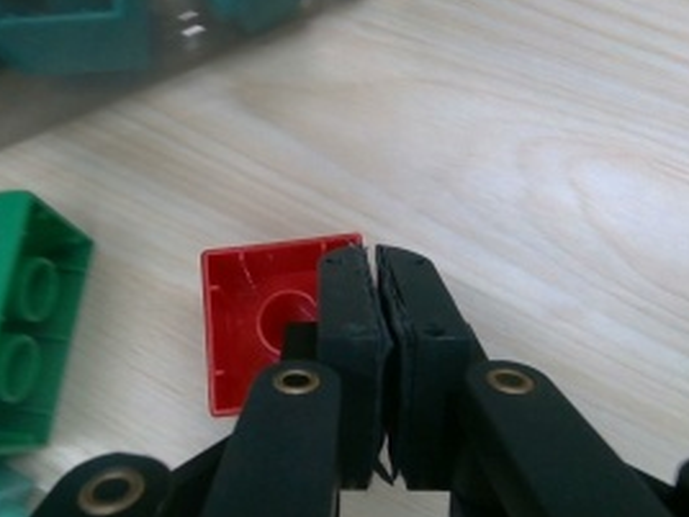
The red brick near (266,320) and pixel (65,456) sit about 0.060 metres from each other.
The red brick near (266,320) appears at a camera distance of 0.097 metres.
Seen from the camera, pixel (160,327) lies at a depth of 0.126 metres.
Measured from the camera, pixel (415,81) is 0.146 metres away.
